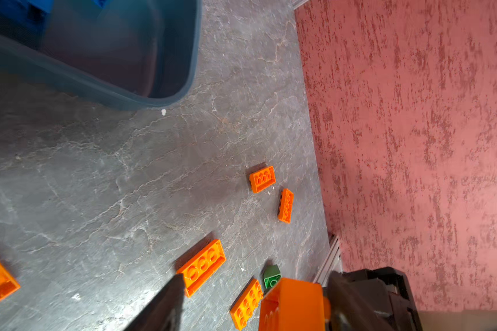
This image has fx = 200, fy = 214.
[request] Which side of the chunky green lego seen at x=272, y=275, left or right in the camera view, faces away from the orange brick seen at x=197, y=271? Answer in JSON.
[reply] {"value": "right"}
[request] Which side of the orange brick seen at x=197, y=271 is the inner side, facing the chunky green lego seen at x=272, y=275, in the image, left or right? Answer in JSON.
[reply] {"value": "right"}
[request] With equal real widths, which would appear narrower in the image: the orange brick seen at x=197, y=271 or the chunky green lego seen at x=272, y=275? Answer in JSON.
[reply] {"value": "the chunky green lego"}
